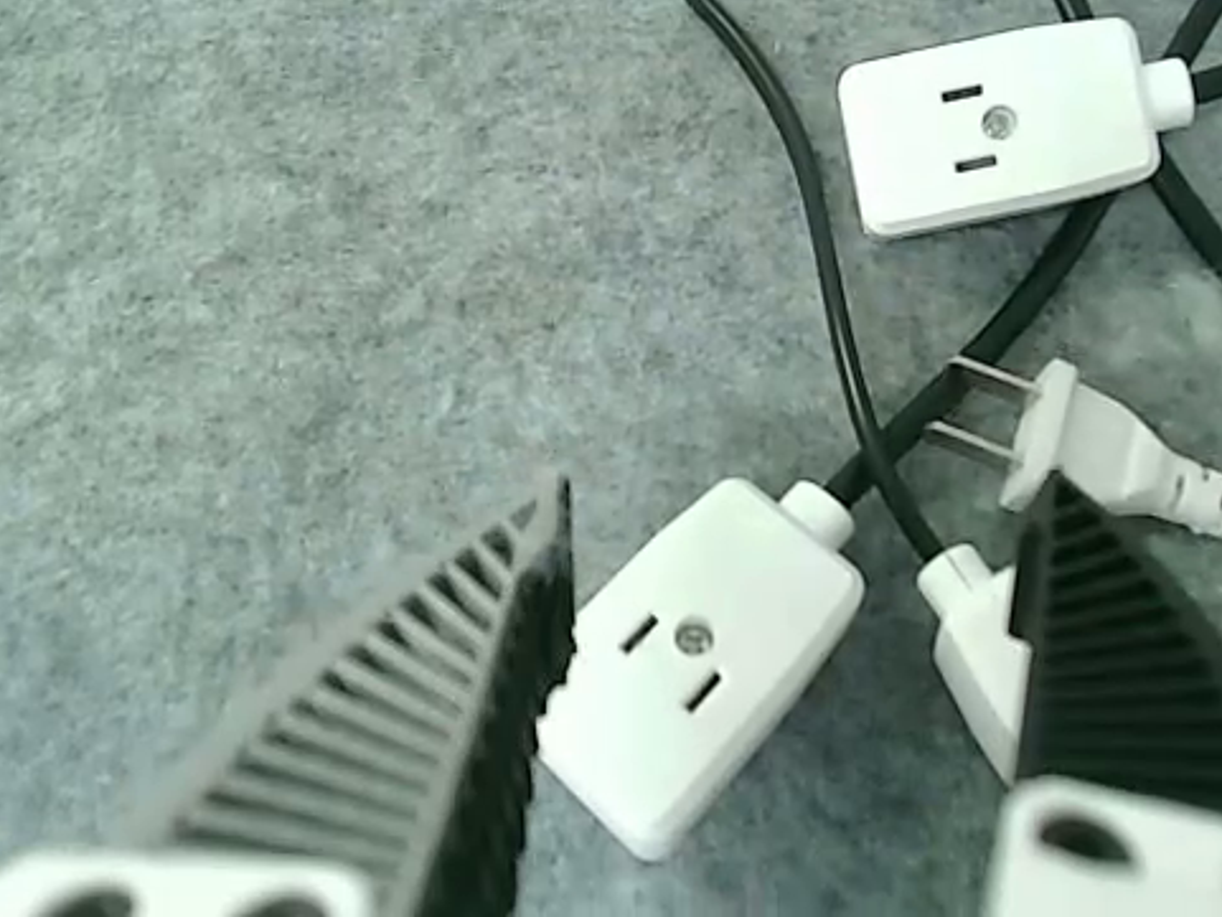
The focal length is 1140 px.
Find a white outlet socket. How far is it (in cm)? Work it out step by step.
Pixel: (699, 664)
Edges: (615, 577), (782, 718)
Apparent span = sqrt((782 - 615)^2 + (718 - 577)^2) = 219 px
True span: about 3.0 cm
Depth = focal length * true span / apparent span = 1140 * 3.0 / 219 = 15.6 cm
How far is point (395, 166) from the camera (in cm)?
22.9
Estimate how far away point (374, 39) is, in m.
0.24
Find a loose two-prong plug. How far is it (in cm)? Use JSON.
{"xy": [1081, 445], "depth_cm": 17.8}
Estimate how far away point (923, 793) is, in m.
0.17
